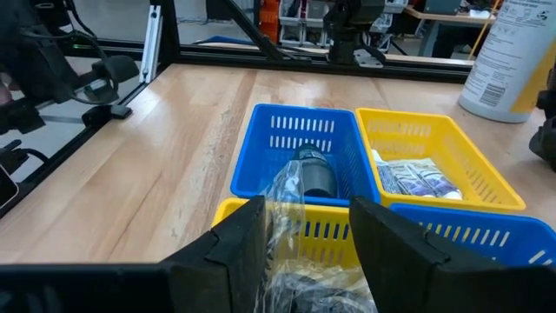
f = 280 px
The gap from the gripper tips to the blue basket seen at column 287, row 126 is around 9.1 inches.
The yellow basket seen at column 406, row 135 lies to the gripper's right.
In the gripper's forward direction, the gap from the tips to the yellow basket seen at column 406, row 135 measures 9.0 inches.
